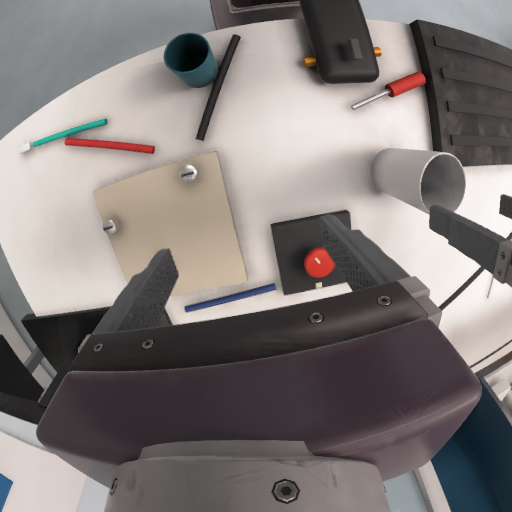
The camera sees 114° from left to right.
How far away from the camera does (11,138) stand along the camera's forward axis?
28.6 centimetres

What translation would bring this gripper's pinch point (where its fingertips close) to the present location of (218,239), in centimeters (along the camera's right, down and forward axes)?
(-4.6, -1.7, 18.0)

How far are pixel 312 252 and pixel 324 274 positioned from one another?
0.133 feet

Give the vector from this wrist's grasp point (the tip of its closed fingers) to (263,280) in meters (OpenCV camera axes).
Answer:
(0.019, 0.046, 0.230)

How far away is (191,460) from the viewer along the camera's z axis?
3.0cm

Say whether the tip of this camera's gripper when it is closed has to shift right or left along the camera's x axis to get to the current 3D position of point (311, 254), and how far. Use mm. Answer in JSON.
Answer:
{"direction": "right", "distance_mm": 85}

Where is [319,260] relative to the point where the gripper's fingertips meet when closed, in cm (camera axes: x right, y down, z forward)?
(9.7, 1.3, 17.1)

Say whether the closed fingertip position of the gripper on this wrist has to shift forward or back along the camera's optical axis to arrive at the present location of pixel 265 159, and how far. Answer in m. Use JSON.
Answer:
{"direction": "forward", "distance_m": 0.152}

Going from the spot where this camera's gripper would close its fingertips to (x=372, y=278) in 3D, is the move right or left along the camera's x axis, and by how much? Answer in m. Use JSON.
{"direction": "right", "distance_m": 0.055}

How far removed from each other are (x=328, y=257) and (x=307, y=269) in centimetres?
3.5

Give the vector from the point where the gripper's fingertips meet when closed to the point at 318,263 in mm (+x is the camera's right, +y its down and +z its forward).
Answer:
(96, 17, 173)

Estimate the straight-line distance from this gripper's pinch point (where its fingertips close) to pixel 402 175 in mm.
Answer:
212

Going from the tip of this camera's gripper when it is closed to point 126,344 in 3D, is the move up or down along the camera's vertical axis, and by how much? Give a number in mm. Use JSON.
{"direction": "down", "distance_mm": 35}

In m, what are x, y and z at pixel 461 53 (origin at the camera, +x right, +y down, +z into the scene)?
(0.339, -0.334, 0.229)

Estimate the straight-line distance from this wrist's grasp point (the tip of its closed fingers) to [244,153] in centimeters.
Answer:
20.0

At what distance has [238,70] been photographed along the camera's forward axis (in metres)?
0.28

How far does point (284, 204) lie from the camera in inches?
14.36

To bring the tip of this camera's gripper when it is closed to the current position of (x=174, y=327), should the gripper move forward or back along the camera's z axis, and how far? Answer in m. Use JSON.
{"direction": "back", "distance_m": 0.109}

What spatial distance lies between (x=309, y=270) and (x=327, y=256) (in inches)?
1.29

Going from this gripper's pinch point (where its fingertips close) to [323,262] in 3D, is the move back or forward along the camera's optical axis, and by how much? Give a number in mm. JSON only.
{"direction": "forward", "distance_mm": 172}
